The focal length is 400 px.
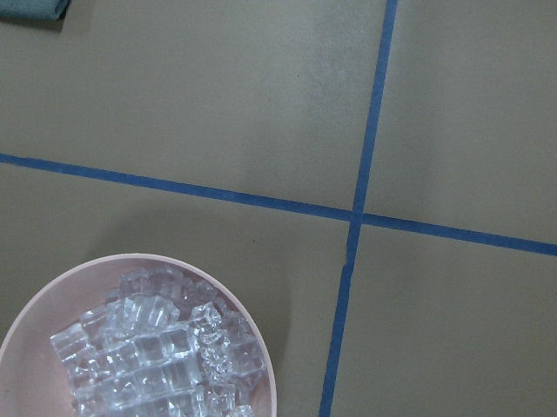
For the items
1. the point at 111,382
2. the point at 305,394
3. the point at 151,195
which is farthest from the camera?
the point at 151,195

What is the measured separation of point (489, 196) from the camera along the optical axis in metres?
0.366

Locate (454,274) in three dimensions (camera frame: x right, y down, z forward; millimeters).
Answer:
(157, 61, 361)

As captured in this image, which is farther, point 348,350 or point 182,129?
point 182,129

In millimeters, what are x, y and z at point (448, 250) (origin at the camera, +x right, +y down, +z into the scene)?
(153, 39, 364)

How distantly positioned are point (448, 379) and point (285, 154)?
0.817ft

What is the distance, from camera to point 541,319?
1.156 feet

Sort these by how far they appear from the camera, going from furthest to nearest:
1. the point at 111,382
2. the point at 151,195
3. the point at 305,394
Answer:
the point at 151,195
the point at 305,394
the point at 111,382

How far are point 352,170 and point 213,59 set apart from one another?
0.574 ft

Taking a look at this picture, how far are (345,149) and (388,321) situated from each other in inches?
6.39

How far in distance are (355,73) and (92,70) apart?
262 millimetres

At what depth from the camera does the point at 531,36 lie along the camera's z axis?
378 mm

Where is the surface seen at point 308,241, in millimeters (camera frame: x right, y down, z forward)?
(27, 32, 373)

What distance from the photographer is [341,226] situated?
14.65 inches

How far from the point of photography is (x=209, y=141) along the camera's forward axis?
15.33 inches

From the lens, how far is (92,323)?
334 mm

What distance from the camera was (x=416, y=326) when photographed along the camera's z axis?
1.179 feet

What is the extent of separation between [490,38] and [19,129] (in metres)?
0.469

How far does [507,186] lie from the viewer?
0.365 meters

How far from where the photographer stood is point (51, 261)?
0.388 metres

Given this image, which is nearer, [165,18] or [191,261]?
[191,261]

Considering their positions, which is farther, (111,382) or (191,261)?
(191,261)

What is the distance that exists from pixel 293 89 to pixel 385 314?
0.228 m
